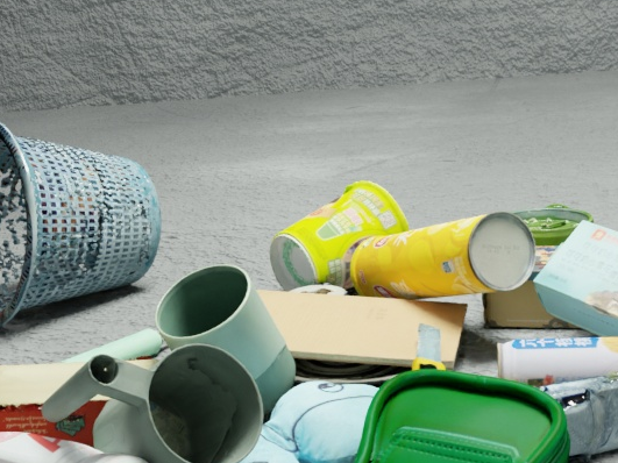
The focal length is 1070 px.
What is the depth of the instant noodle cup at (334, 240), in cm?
114.6
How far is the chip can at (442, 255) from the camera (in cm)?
100.2
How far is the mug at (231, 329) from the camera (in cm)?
85.9
